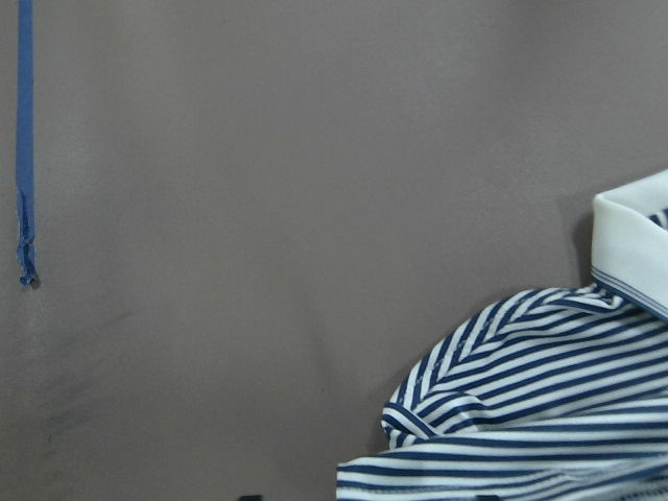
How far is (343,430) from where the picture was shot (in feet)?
0.714

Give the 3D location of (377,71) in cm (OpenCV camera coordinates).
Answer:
(2.5, -10.4, 27.9)

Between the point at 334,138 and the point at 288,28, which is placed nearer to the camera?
the point at 334,138

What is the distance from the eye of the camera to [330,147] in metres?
0.265

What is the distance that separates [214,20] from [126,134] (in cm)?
9.1

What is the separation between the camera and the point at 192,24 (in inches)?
11.74

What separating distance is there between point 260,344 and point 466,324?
0.098 meters

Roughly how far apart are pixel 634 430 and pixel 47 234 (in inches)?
11.62

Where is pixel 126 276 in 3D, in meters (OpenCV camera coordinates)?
(-0.106, 0.012, 0.247)

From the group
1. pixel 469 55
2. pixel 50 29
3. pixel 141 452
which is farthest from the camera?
pixel 50 29

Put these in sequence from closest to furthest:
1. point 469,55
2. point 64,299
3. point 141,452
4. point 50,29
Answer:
1. point 141,452
2. point 64,299
3. point 469,55
4. point 50,29

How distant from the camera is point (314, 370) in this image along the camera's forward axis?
227 millimetres

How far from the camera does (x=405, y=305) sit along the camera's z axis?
0.234m

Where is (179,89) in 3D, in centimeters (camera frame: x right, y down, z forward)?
(-9.1, -9.6, 28.3)

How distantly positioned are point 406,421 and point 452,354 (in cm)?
3.7

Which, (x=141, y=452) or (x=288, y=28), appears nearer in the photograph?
(x=141, y=452)

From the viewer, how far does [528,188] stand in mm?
250

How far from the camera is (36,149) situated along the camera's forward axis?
0.903 feet

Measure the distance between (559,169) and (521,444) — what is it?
139 mm

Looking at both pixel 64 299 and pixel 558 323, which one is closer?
pixel 558 323

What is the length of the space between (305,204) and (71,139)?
14.1cm

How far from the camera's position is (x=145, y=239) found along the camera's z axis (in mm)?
254

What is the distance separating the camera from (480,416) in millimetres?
214
